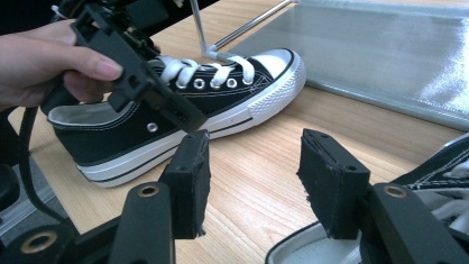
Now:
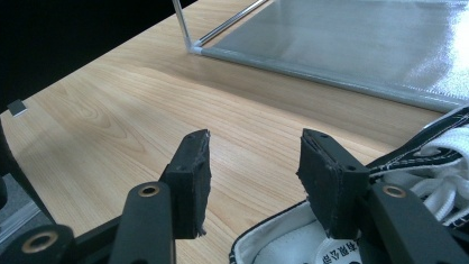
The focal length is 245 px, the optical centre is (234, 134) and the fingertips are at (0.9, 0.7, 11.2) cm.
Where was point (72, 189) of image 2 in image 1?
[88, 188]
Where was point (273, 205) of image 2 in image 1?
[289, 214]
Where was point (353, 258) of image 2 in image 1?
out of view
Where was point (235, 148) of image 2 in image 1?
[251, 156]
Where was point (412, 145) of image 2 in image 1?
[436, 163]
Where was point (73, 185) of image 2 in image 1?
[89, 185]
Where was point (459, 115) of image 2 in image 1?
out of view
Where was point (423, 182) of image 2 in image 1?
[451, 203]
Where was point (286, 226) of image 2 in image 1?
[308, 237]
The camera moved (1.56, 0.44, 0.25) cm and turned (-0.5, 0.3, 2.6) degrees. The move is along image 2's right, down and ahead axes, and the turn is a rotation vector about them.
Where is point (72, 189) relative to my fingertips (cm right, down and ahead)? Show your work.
In image 1: (88, 188)
Lens distortion: small
Without the rotation = (88, 188) rotated by (0.5, -0.3, -2.6) degrees = (89, 193)
Parallax in x = 89 - 72 = 17 px
Pixels from centre = 89 - 234 = -145 px
Depth = (focal length * move right - pixels from centre * move ahead) / parallax = (245 * 1.56 - (-145) * 0.25) / 17 = (382.2 - (-36.25)) / 17 = 418.45 / 17 = 24.6 cm
Right of the camera ~ -16.4 cm
Down from the camera ~ 5.6 cm
From the fingertips = (right, down, depth) - fingertips = (-16.4, 5.6, 24.6) - (0.9, 0.7, 11.2) = (-17.3, 4.9, 13.4) cm
Would the fingertips close on that exact spot? no
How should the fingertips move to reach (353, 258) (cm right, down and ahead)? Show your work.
In image 1: out of view, so can't triangulate
Estimated depth ~ 12.4 cm
Right of the camera = (x - centre x) * depth / focal length = (353 - 234) * 12.4 / 245 = 6.0 cm
Down from the camera = (y - centre y) * depth / focal length = (258 - 134) * 12.4 / 245 = 6.3 cm
From the fingertips = (right, down, depth) - fingertips = (6.0, 6.3, 12.4) - (0.9, 0.7, 11.2) = (5.1, 5.6, 1.2) cm
Would the fingertips close on that exact spot? no
